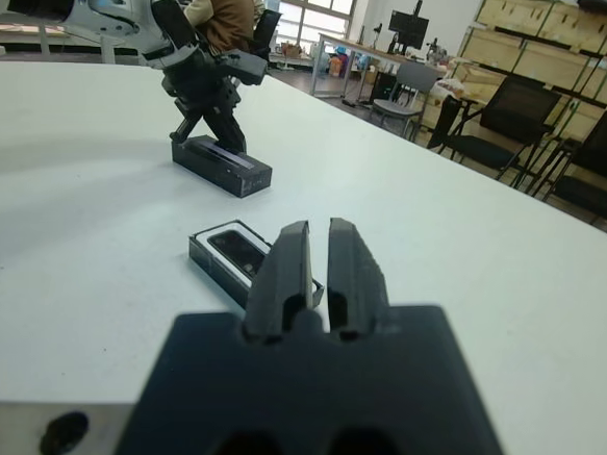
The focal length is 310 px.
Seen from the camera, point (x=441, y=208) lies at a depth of 45.2 cm.
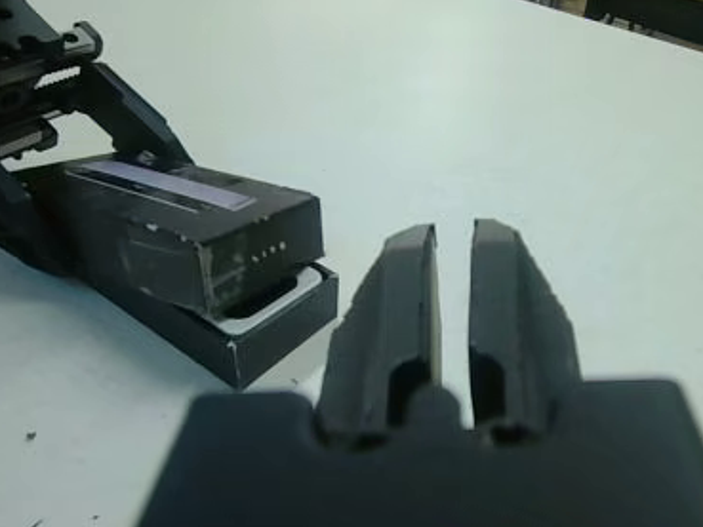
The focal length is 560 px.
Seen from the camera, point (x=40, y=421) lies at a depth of 18.6 cm.
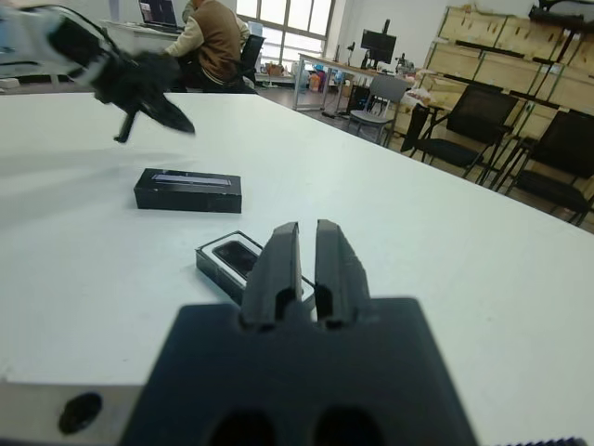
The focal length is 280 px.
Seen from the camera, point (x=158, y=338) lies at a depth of 18.9 cm.
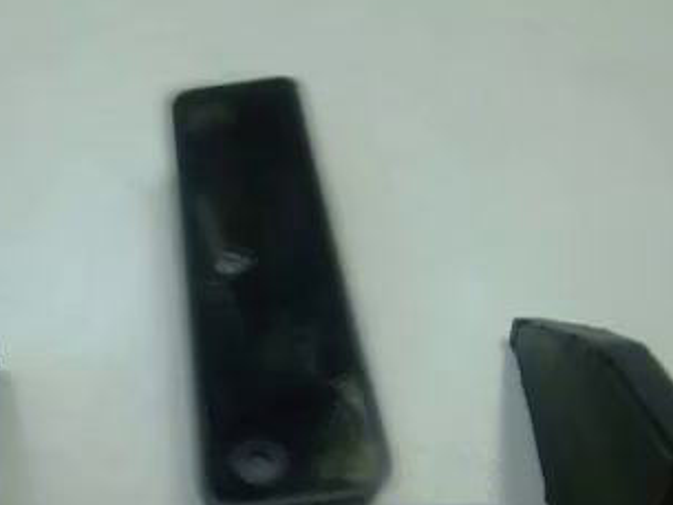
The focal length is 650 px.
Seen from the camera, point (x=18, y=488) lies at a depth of 9.7 cm.
